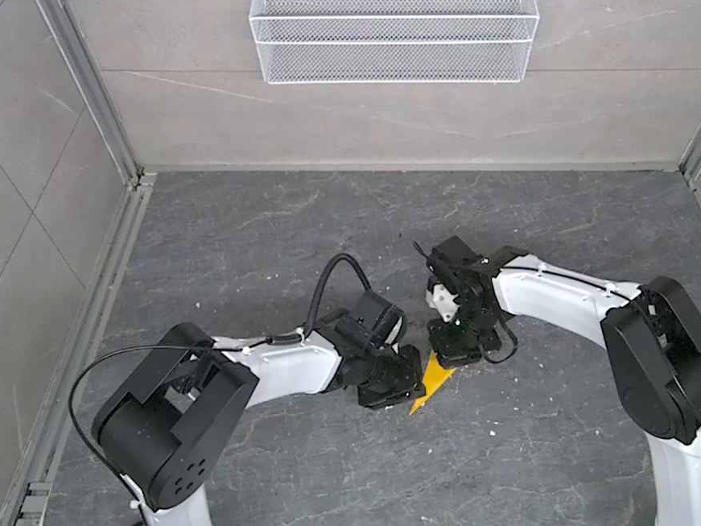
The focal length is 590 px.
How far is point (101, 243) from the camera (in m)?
1.176
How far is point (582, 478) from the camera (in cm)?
84.3
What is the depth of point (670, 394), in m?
0.530
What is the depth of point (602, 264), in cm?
108.3
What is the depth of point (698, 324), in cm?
56.1
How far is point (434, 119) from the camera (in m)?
1.181
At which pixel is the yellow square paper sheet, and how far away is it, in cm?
(436, 375), 93.7 cm
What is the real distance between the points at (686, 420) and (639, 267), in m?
0.588
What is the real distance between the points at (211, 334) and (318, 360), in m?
0.417
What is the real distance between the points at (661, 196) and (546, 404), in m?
0.542
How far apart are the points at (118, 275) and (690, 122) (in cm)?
116.2
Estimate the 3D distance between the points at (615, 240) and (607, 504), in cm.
48.5
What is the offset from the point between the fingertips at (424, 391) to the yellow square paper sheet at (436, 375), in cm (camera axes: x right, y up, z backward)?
2.1, 1.7, -2.9
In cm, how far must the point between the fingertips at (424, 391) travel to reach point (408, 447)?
8.5
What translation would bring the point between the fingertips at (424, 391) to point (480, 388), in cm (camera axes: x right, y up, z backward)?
9.0, -0.1, -1.9
